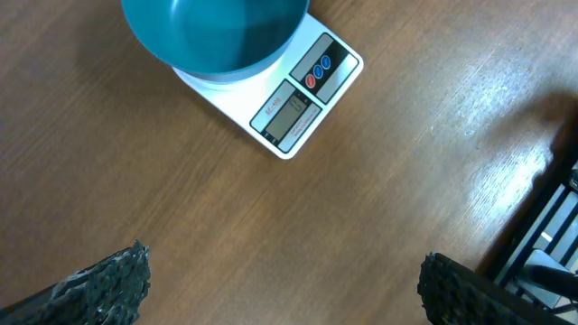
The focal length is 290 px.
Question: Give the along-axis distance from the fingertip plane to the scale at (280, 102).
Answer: ~25.8 cm.

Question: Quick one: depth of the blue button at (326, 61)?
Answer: ~33.9 cm.

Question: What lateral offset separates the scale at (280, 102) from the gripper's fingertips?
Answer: 1.0 cm left.

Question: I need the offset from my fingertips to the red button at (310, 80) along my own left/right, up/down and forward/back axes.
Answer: 2.4 cm right / 0.9 cm up / 27.3 cm forward.

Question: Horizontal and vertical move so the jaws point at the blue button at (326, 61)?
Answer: 4.3 cm right / 2.8 cm up.

